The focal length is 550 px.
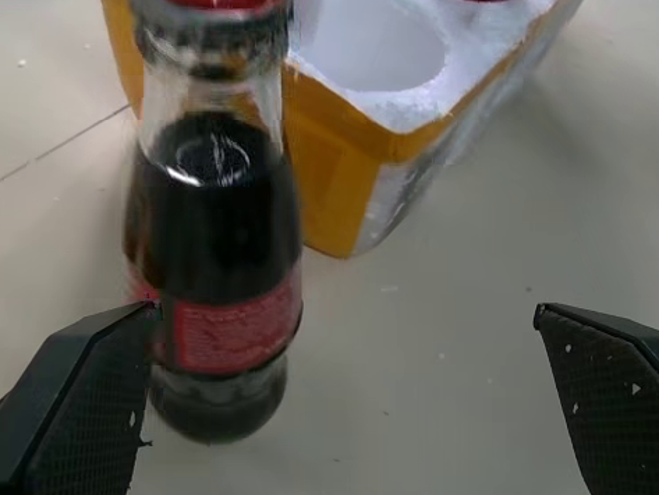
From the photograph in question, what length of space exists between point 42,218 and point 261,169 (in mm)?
176

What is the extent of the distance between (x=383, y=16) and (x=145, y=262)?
0.522 feet

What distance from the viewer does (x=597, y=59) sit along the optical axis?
41.0 centimetres

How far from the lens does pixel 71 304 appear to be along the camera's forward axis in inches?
9.18

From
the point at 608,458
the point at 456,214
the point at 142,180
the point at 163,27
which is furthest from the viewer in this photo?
the point at 456,214

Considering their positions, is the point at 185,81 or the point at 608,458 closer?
the point at 608,458

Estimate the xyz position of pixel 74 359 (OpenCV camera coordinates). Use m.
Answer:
(-0.033, 0.014, 0.068)

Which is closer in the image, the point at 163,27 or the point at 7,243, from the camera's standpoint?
the point at 163,27

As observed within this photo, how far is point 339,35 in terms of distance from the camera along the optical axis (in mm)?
239

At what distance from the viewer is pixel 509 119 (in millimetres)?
352

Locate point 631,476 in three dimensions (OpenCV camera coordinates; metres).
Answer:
(0.041, 0.031, 0.075)

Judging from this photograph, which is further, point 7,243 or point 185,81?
point 7,243

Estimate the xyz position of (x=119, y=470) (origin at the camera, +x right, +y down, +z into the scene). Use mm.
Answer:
(-30, 32, 75)

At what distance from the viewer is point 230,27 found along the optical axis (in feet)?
0.34

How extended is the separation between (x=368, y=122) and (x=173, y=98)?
0.292ft

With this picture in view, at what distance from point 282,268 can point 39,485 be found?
0.321 ft

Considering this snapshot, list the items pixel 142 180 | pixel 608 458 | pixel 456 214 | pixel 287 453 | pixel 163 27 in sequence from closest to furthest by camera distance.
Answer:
1. pixel 608 458
2. pixel 163 27
3. pixel 142 180
4. pixel 287 453
5. pixel 456 214

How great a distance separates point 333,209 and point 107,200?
11.7 centimetres

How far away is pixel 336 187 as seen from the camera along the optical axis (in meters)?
0.22

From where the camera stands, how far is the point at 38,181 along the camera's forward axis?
0.27 metres

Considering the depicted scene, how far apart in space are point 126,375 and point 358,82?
6.27 inches

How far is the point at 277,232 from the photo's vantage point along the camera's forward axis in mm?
142

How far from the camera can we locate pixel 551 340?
0.326 feet
